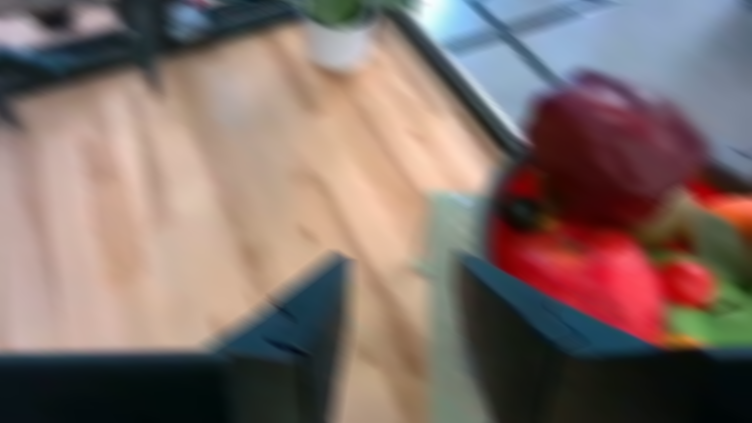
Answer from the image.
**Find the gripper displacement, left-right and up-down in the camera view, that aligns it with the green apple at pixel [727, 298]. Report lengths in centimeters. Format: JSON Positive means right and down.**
{"right_cm": 17.5, "down_cm": 5.8}

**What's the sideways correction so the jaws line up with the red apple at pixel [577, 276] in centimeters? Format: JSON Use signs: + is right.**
{"right_cm": 8.0}

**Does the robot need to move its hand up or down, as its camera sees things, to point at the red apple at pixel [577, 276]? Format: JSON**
{"estimate": "down"}

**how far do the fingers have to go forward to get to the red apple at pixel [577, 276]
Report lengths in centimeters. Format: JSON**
{"estimate_cm": 5.4}

